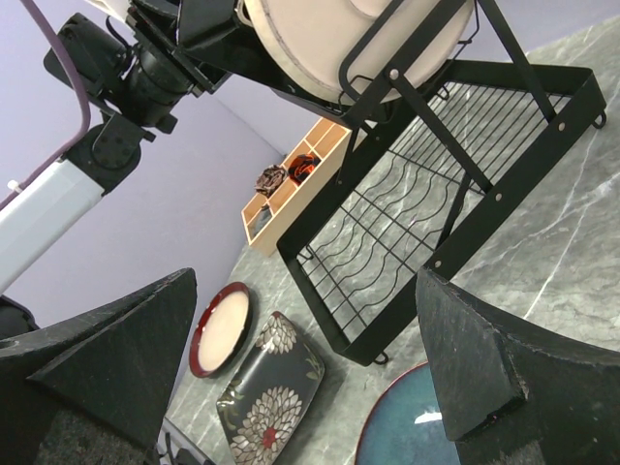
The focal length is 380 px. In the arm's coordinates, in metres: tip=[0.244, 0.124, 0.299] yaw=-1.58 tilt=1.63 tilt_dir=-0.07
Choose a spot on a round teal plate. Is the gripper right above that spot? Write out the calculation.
Round teal plate: at (403, 433)
Spot straight below the gripper: (581, 442)
Error right in the picture ≈ -0.149 m
Error up in the picture ≈ 0.034 m
Picture right, in the arm's axes = (cos(yaw), sin(yaw)) = (cos(-1.58), sin(-1.58)) = (-0.009, -1.000)
Picture up, in the arm's axes = (-sin(yaw), cos(yaw)) = (1.000, -0.009)
Move = error right × picture right + error up × picture up = -0.149 × (-0.009, -1.000) + 0.034 × (1.000, -0.009) = (0.035, 0.149) m
Target = tip + move = (0.244, 0.124) + (0.035, 0.149) = (0.279, 0.273) m
Distance to move = √(0.035² + 0.149²) = 0.153 m
Lined up (within 0.02 m)? 0.153 ≥ 0.02, so no
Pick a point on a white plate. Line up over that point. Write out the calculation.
White plate: at (308, 36)
Spot straight below the gripper: (581, 442)
Error right in the picture ≈ 0.011 m, ignoring height (the point only appears left of the landing spot because of the viewpoint)
Error up in the picture ≈ 0.217 m
Picture right, in the arm's axes = (cos(yaw), sin(yaw)) = (cos(-1.58), sin(-1.58)) = (-0.009, -1.000)
Picture up, in the arm's axes = (-sin(yaw), cos(yaw)) = (1.000, -0.009)
Move = error right × picture right + error up × picture up = 0.011 × (-0.009, -1.000) + 0.217 × (1.000, -0.009) = (0.217, -0.013) m
Target = tip + move = (0.244, 0.124) + (0.217, -0.013) = (0.461, 0.111) m
Distance to move = √(0.217² + (-0.013)²) = 0.217 m
Lined up already (within 0.02 m)? 0.217 ≥ 0.02, so no
